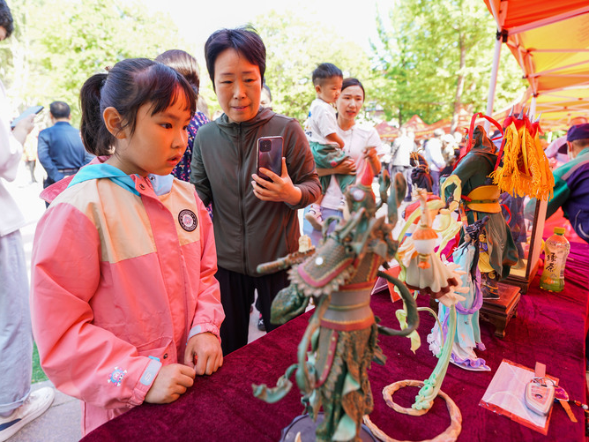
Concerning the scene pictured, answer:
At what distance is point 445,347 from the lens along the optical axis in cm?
101

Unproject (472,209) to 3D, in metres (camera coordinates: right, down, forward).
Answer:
(0.77, -0.05, 1.42)

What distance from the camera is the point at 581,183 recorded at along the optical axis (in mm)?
2378

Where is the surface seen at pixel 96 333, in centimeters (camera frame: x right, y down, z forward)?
(-52, 30, 90)

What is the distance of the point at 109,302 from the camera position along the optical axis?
3.24 ft

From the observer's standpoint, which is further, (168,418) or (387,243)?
(168,418)

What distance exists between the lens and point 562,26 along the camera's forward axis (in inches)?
128

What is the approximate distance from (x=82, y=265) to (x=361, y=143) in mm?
2431

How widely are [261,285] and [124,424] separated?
860mm

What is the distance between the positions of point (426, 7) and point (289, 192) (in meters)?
12.8

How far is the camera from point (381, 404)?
38.4 inches

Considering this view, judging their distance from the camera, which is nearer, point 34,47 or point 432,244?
point 432,244

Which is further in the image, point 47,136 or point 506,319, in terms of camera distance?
point 47,136

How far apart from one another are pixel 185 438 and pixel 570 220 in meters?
3.11

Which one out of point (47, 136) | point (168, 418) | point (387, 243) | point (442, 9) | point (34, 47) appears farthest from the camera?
point (34, 47)

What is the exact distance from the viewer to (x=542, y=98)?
20.6ft

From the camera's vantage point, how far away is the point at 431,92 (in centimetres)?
1288

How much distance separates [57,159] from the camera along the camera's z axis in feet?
12.2

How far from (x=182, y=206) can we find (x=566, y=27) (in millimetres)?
4237

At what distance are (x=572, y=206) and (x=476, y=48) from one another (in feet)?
36.5

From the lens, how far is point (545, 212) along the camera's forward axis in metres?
1.92

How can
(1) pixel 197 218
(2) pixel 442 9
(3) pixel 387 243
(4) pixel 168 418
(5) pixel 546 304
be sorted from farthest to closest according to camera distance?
(2) pixel 442 9 > (5) pixel 546 304 > (1) pixel 197 218 > (4) pixel 168 418 > (3) pixel 387 243

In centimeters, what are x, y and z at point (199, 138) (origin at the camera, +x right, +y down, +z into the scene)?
(-48, -42, 171)
